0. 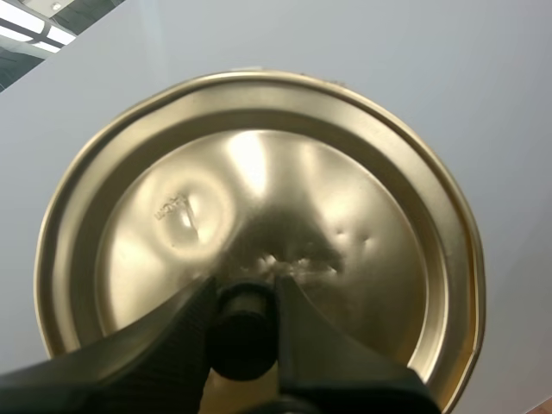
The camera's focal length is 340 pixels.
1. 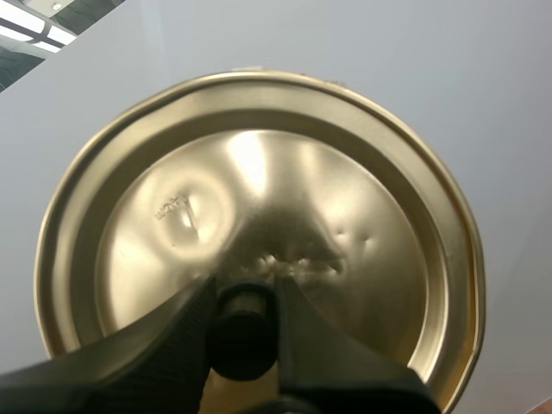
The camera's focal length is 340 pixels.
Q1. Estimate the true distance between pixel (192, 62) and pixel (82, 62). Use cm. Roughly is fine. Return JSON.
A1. {"answer_cm": 12}

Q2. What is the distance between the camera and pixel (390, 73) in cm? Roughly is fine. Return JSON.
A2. {"answer_cm": 34}

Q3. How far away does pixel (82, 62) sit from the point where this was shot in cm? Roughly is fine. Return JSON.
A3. {"answer_cm": 36}

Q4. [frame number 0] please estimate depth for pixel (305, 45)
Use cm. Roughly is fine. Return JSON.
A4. {"answer_cm": 34}

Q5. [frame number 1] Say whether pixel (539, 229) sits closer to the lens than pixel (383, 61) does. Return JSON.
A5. {"answer": false}

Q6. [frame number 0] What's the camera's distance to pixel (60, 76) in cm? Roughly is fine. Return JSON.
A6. {"answer_cm": 36}

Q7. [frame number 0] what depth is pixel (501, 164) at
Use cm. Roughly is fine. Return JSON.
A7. {"answer_cm": 39}

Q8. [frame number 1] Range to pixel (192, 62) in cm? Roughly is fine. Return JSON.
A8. {"answer_cm": 35}

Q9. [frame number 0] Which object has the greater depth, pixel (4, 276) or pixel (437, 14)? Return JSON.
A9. {"answer": "pixel (4, 276)"}

